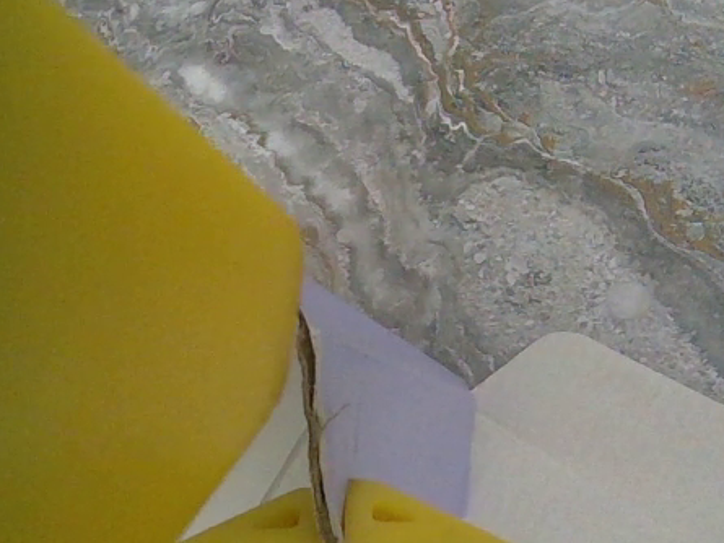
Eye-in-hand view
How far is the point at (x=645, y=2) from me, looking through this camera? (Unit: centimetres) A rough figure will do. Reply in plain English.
The estimated depth of the point at (x=645, y=2) from the camera is 23 centimetres.
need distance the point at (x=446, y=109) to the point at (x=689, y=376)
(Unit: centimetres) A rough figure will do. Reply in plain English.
The point at (x=446, y=109) and the point at (x=689, y=376) are 12 centimetres apart.
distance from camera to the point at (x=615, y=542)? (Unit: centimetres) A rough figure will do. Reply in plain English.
In camera coordinates, the point at (x=615, y=542) has a depth of 18 centimetres.
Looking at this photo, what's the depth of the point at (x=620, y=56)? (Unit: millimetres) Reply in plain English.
Looking through the camera, the point at (x=620, y=56) is about 224 millimetres away.
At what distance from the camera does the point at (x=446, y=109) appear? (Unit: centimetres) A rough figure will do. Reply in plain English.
From where the picture was taken, the point at (x=446, y=109) is about 24 centimetres away.
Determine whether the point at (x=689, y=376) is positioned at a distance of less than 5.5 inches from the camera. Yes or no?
No
